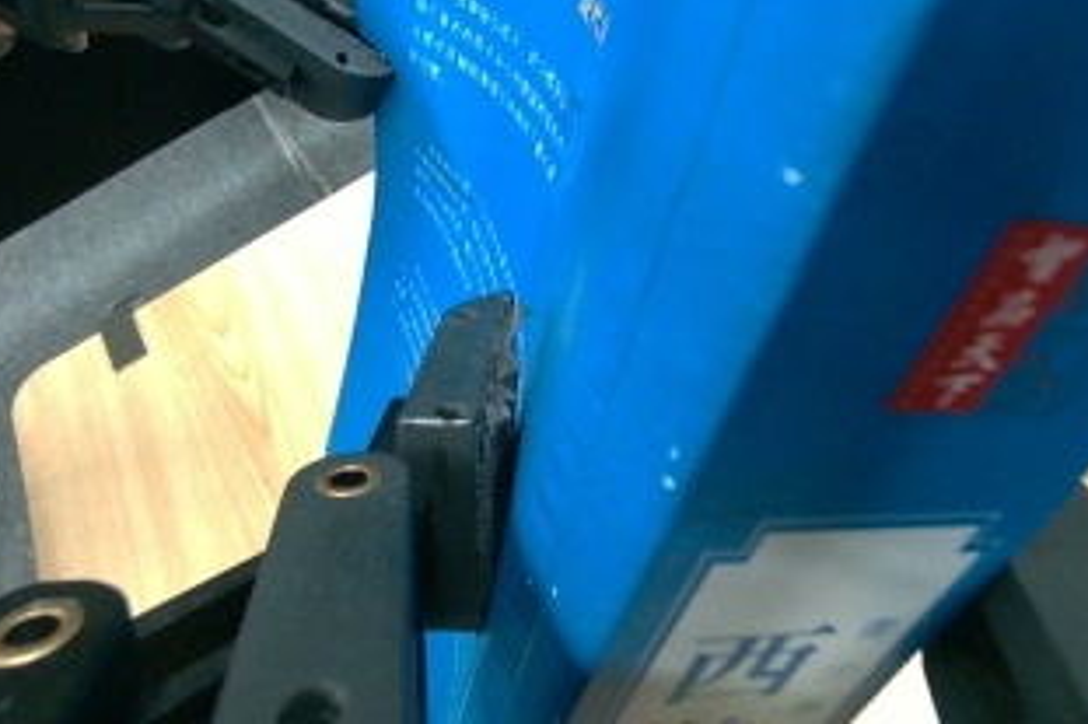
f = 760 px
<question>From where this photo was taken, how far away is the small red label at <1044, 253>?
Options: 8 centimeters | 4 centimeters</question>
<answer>4 centimeters</answer>
